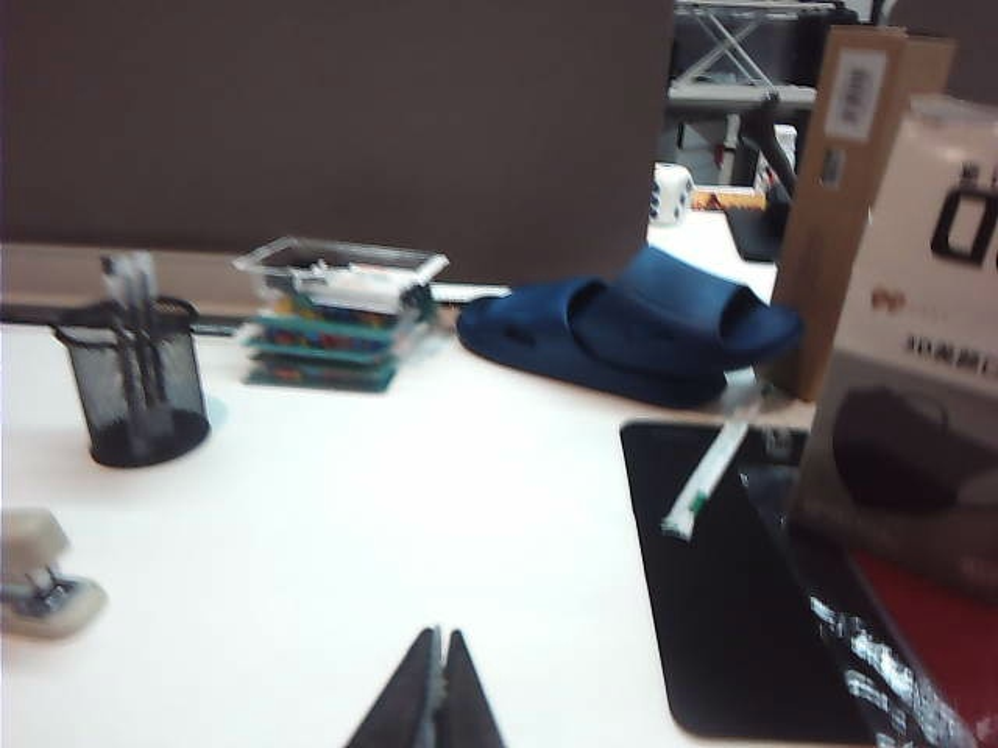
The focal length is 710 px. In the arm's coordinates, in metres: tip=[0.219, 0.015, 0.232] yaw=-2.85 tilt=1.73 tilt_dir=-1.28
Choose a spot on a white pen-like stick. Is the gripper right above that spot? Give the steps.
White pen-like stick: pixel (705, 479)
Going straight down, the gripper lands: below the image
Offset right in the image ≈ 0.147 m
Offset up in the image ≈ 0.363 m
Image right, in the arm's axes = (cos(yaw), sin(yaw)) = (cos(-2.85), sin(-2.85)) = (-0.958, -0.287)
Image up, in the arm's axes = (-sin(yaw), cos(yaw)) = (0.287, -0.958)
Move = offset right × image right + offset up × image up = 0.147 × (-0.958, -0.287) + 0.363 × (0.287, -0.958) = (-0.037, -0.390) m
Goal = tip + move = (0.219, 0.015) + (-0.037, -0.390) = (0.182, -0.375) m
Length of the move = √((-0.037)² + (-0.390)²) = 0.392 m
Lined up (within 0.02 m)? 0.392 ≥ 0.02, so no
